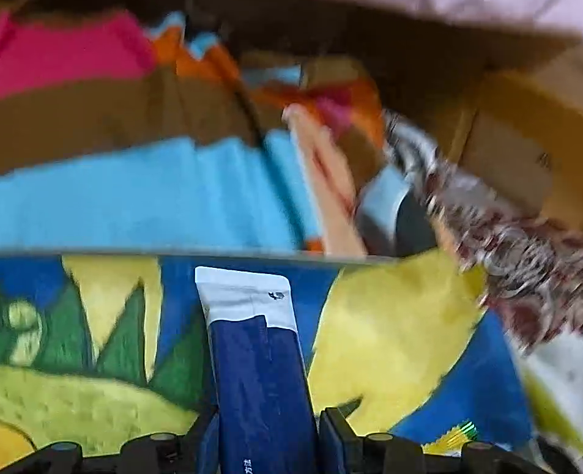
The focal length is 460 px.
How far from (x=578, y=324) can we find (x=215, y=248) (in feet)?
0.78

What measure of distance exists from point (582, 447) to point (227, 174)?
26.9 centimetres

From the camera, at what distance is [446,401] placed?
22.1 cm

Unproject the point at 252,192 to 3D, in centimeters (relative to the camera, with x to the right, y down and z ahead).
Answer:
(-2.4, -2.8, 29.0)

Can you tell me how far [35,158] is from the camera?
25.0cm

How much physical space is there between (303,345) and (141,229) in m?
0.11

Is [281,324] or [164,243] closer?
[281,324]

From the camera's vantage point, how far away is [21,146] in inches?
9.83

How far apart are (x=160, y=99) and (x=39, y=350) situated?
0.18m

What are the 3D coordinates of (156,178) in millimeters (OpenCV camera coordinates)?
(-82, -37, 268)

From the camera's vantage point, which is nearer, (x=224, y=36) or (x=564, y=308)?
(x=564, y=308)

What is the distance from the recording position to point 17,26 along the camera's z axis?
28.6 cm

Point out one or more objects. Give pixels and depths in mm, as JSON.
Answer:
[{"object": "dark blue stick pack", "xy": [266, 411], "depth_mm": 140}]

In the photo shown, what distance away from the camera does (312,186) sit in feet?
1.00

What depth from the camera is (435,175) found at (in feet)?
1.21

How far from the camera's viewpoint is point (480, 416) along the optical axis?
205 mm

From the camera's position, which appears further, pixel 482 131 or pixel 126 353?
pixel 482 131

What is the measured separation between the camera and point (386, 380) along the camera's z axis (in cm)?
23.2
